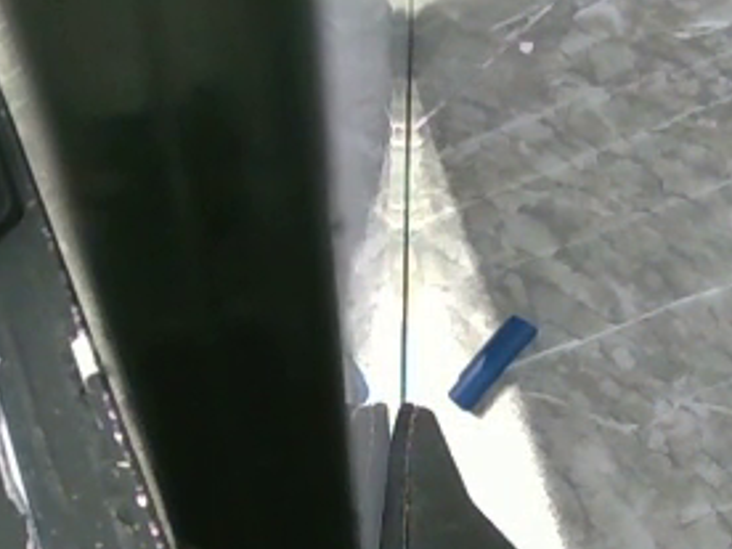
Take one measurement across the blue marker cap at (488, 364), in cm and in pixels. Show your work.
Real size ≈ 4.1 cm
Edge pixels: (456, 404), (526, 320)
Apparent size = √((526 − 456)² + (404 − 320)²) = 109 px
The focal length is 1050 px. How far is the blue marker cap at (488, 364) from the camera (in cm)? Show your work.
Distance from the camera = focal length × real size ÷ apparent size = 1050 × 4.1 ÷ 109 = 39.5 cm
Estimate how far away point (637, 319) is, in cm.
37.6
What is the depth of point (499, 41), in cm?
45.7
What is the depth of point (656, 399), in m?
0.362
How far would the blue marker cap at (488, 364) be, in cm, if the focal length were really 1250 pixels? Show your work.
Distance from the camera = focal length × real size ÷ apparent size = 1250 × 4.1 ÷ 109 = 47.0 cm
